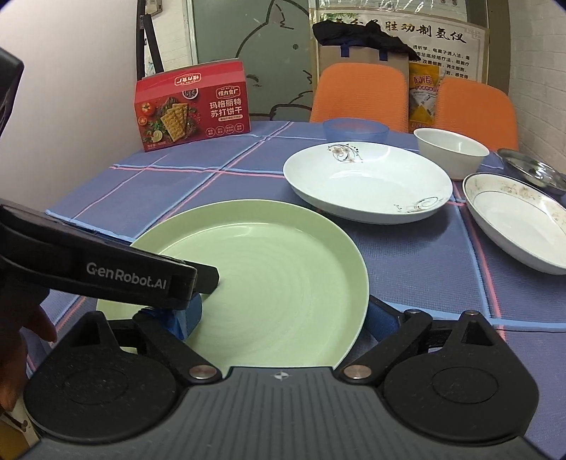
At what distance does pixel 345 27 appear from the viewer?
0.92 m

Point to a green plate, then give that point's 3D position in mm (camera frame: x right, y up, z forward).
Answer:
(283, 254), at (0, -15, 172)

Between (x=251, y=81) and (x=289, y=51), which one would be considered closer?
(x=289, y=51)

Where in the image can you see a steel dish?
(533,170)

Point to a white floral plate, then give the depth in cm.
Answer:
(368, 180), 29.4 cm

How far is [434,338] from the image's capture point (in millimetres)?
79

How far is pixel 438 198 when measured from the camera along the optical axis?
0.740ft

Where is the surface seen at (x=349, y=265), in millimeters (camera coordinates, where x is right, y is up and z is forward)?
(38, -19, 147)

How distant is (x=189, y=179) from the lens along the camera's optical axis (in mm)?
334

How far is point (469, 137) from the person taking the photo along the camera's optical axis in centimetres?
72.5

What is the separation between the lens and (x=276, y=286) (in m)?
0.15

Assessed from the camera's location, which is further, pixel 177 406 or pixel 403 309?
pixel 403 309

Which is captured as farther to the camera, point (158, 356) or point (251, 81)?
point (251, 81)

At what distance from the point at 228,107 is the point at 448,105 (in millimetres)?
761

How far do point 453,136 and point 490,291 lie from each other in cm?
28.2

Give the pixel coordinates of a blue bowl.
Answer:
(355, 131)

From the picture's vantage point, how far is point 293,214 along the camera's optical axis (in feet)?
0.61

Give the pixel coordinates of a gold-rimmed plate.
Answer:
(520, 219)

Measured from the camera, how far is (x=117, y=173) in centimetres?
39.3

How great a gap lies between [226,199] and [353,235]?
0.14 meters

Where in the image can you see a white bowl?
(452,148)

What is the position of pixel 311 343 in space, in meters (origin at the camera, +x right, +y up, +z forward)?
(0.013, -0.054, 0.120)

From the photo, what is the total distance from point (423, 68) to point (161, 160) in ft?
4.05
